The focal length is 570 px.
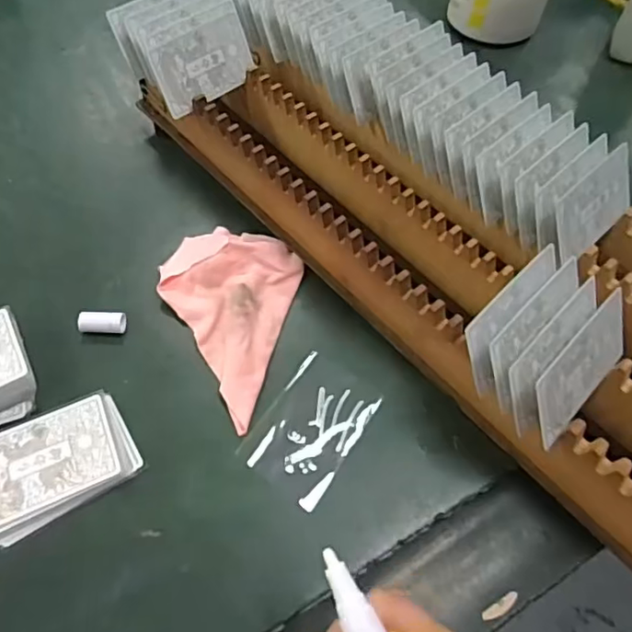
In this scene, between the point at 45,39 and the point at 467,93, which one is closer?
the point at 467,93

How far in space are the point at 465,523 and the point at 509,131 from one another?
0.829 ft

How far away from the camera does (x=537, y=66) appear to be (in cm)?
58.3

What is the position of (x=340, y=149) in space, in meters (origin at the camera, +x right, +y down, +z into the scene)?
(0.018, -0.123, 0.411)

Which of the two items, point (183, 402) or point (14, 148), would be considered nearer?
point (183, 402)

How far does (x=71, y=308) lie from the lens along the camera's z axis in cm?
39.2

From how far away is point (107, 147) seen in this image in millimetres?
472

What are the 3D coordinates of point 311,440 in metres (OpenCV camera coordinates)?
(-0.003, 0.077, 0.366)

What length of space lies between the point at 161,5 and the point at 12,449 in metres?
0.336

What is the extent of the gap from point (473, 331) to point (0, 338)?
0.287 m

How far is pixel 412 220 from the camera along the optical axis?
0.393 m

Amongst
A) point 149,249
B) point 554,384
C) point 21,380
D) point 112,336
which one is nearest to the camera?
point 554,384

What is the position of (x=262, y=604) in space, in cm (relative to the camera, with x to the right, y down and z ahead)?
(-3.0, 15.5, 32.4)

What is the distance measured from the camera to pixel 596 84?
577mm

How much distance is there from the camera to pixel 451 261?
1.274 ft

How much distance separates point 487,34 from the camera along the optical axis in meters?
0.578

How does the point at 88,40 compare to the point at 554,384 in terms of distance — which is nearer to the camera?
the point at 554,384

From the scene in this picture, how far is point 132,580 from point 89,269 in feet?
0.699

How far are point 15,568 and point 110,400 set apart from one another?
3.99 inches

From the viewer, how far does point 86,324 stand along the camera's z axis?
0.383m

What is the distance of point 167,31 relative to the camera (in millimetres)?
401

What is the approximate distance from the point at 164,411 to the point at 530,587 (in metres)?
0.236

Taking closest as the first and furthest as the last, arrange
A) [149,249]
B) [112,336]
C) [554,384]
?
[554,384] → [112,336] → [149,249]
